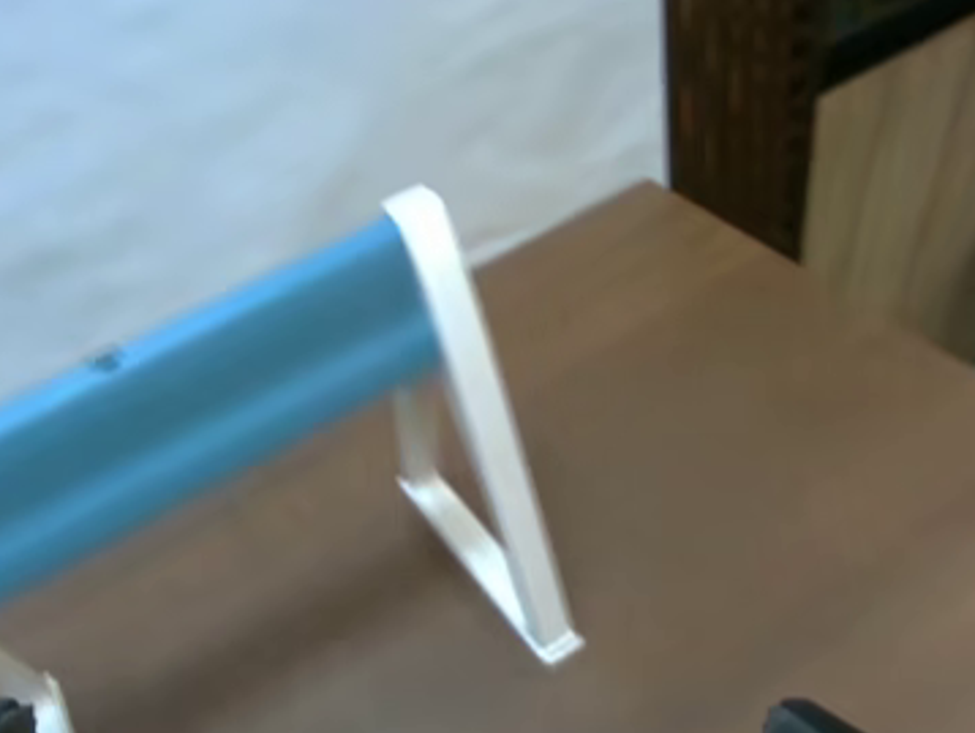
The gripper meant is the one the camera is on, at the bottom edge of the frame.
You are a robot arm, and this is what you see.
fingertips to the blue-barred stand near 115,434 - 11.1 inches
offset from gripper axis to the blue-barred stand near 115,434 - 4.6 inches to the left; 3.7 inches down
